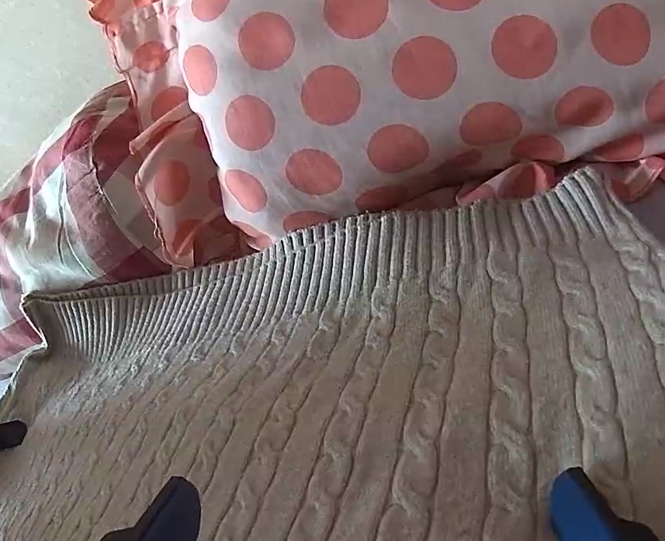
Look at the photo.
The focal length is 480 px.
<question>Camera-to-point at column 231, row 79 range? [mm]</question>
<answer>~221 millimetres.</answer>
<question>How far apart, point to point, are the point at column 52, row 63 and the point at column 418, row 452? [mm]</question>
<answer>~466 millimetres.</answer>
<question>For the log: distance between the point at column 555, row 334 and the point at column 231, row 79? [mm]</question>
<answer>~185 millimetres.</answer>
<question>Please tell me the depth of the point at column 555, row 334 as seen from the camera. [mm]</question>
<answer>~146 millimetres.</answer>
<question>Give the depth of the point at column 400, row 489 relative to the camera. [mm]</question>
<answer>~124 millimetres.</answer>
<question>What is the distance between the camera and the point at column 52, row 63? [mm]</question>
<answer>~375 millimetres.</answer>
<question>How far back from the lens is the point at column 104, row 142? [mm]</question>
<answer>~284 millimetres.</answer>
